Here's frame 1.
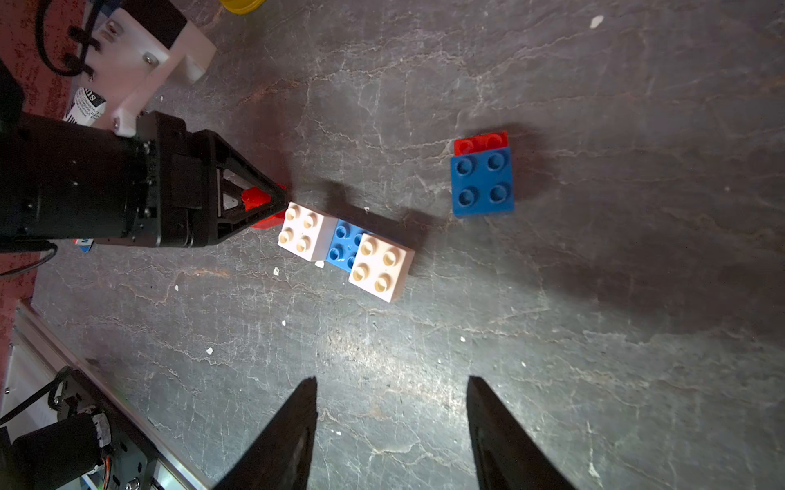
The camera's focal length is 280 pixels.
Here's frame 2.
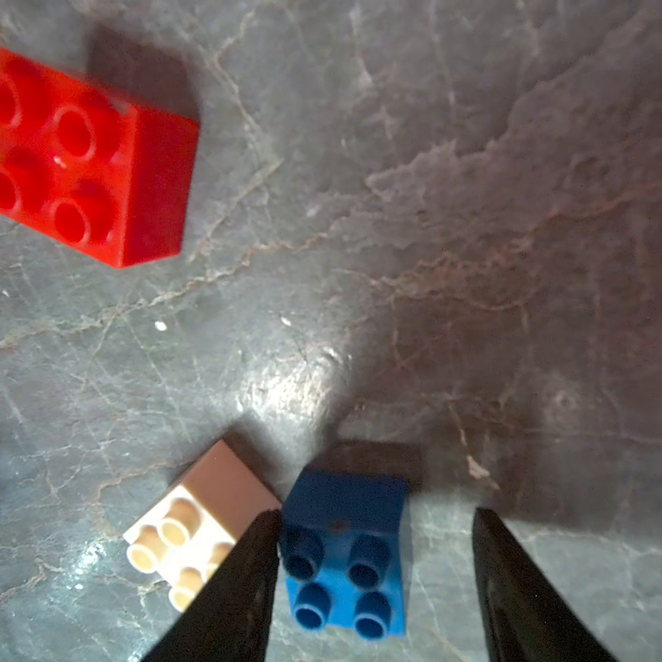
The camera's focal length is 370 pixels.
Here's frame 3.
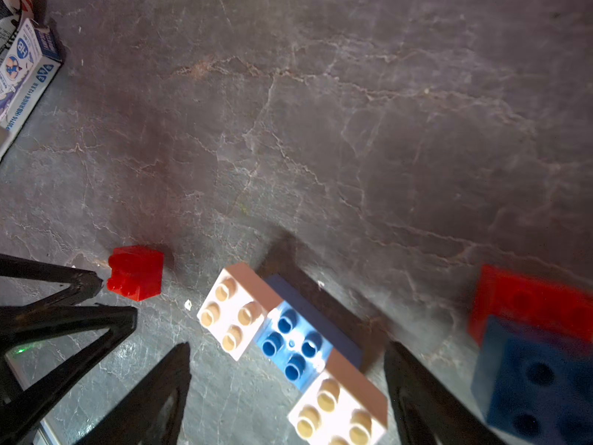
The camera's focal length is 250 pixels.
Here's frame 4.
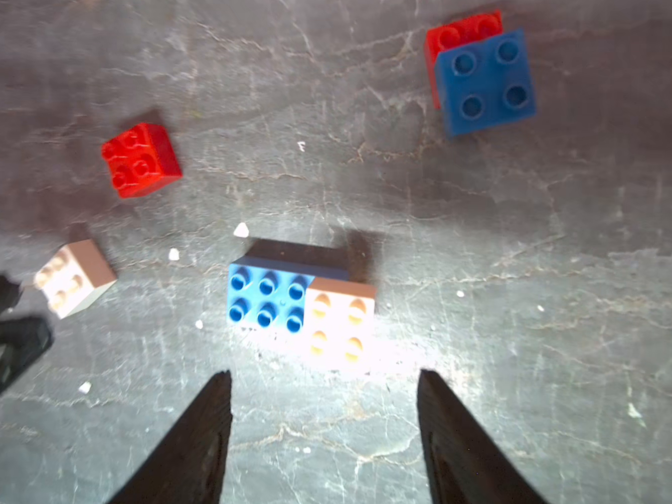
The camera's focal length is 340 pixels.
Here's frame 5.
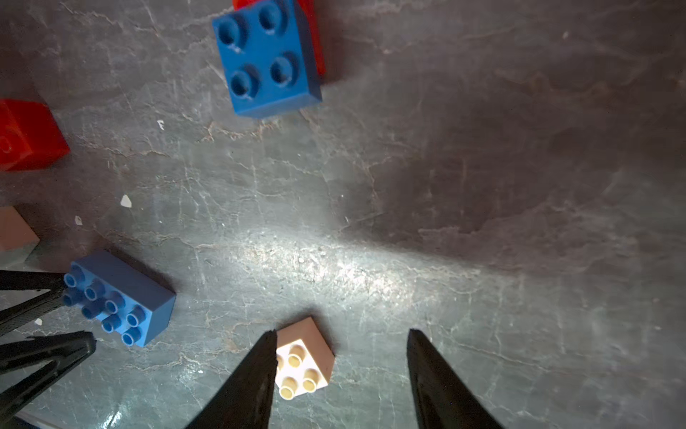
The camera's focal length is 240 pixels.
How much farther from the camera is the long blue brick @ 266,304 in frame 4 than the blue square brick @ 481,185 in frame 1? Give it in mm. 30
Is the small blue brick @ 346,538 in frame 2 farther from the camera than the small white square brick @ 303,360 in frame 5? nope
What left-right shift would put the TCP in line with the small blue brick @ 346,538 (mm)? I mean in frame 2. 7 to the left
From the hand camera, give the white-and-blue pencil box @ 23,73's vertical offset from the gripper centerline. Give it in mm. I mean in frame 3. 97 up
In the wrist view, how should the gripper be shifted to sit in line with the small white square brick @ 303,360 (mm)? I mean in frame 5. 21 to the left / 47 down
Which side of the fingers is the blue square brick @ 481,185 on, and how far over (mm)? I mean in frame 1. 50 to the right
